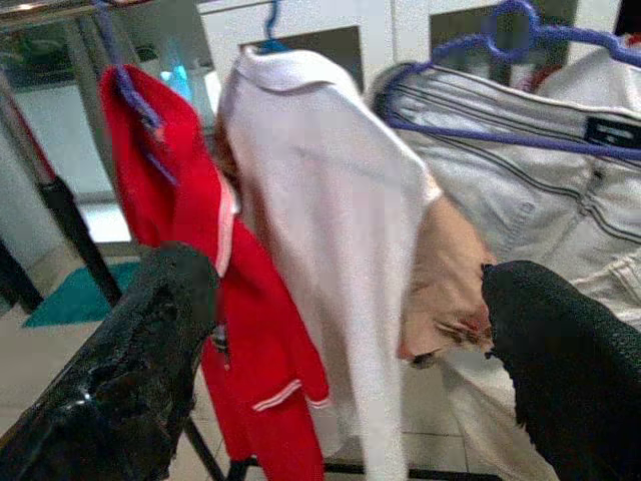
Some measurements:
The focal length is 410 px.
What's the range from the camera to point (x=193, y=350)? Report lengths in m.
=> 0.083
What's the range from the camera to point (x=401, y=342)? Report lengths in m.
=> 0.354
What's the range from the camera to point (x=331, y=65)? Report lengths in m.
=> 0.291
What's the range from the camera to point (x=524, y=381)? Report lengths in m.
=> 0.085
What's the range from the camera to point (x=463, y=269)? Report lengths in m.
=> 0.264
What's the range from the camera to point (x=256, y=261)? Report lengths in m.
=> 0.316
